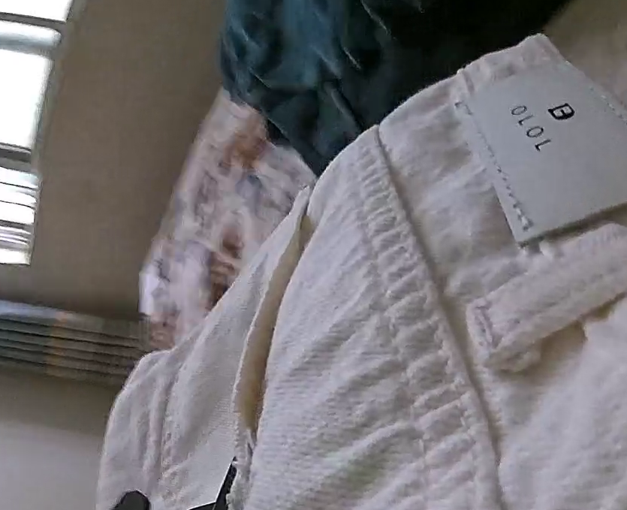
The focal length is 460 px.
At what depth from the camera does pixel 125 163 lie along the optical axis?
5.567 ft

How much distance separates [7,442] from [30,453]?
0.129 m

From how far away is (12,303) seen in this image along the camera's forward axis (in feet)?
6.462

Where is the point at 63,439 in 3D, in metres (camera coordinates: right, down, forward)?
(-1.240, 0.845, 1.918)

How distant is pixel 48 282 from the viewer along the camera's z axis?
2.005 metres

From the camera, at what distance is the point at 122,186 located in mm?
1768

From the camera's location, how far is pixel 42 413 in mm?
1966

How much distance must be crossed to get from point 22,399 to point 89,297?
64.5cm

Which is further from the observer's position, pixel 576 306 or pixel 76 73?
pixel 76 73

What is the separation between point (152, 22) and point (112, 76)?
9.64 inches

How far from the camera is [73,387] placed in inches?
88.22

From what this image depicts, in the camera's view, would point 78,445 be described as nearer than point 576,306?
No

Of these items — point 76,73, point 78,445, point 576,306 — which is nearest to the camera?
point 576,306

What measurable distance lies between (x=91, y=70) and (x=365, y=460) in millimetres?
1697

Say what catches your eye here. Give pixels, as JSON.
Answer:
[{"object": "pants", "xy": [482, 369]}]

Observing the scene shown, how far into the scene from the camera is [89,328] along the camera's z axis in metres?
2.125

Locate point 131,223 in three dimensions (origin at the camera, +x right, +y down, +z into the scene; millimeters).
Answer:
(-772, -159, 1901)

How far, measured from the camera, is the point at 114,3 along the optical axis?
127.3 centimetres
